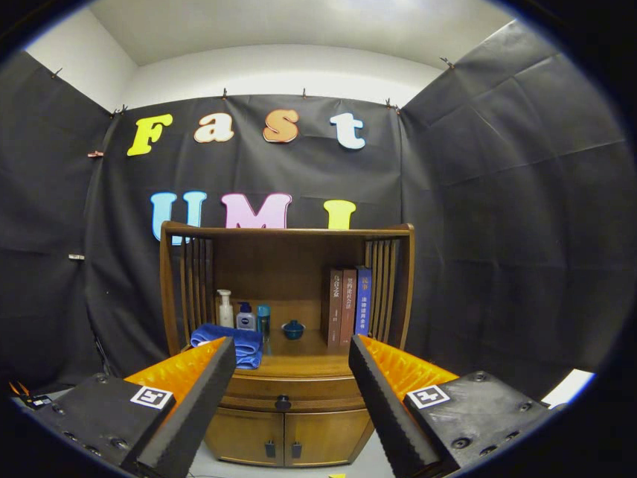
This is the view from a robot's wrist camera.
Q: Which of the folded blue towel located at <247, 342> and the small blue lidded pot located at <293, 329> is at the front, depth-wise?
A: That's the folded blue towel.
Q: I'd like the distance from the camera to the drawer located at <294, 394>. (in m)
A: Close to 0.465 meters.
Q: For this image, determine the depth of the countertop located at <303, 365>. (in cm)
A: That's 54.6 centimeters.
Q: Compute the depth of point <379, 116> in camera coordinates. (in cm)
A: About 143.0 centimeters.
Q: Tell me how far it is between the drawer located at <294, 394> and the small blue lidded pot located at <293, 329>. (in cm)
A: 26.9 centimeters
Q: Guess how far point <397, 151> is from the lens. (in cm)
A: Around 139.1 centimeters.
